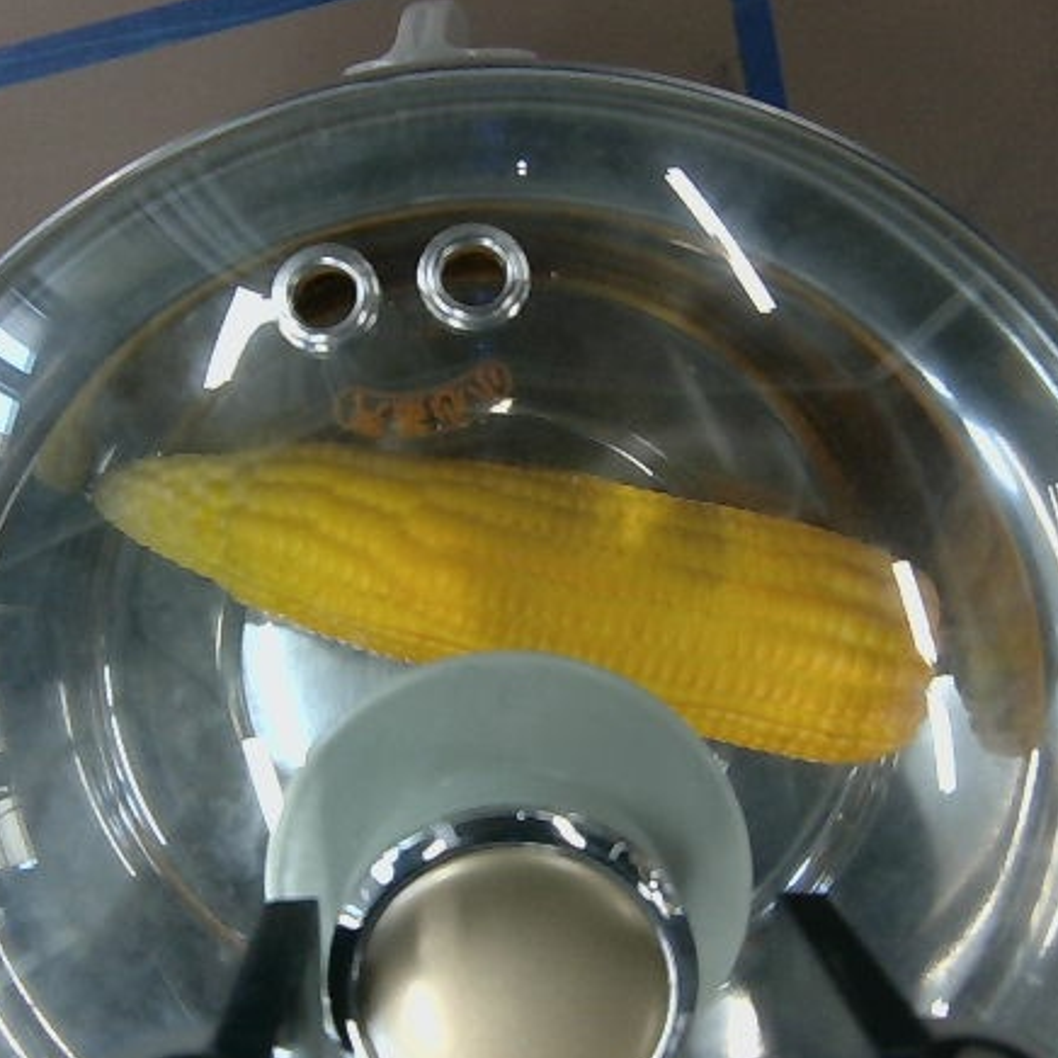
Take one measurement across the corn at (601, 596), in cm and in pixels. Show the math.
Actual size ≈ 17.0 cm
Edge pixels: (99, 487), (928, 668)
Size in pixels = √((928 - 99)² + (668 - 487)²) = 849 px
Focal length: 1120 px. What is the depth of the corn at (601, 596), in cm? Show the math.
Distance = focal length × actual size / size in pixels = 1120 × 17.0 / 849 = 22.4 cm
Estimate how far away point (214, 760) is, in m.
0.278
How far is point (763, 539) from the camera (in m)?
0.230
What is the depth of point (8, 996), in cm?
21.7
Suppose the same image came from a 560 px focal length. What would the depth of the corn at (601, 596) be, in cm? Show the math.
Distance = focal length × actual size / size in pixels = 560 × 17.0 / 849 = 11.2 cm
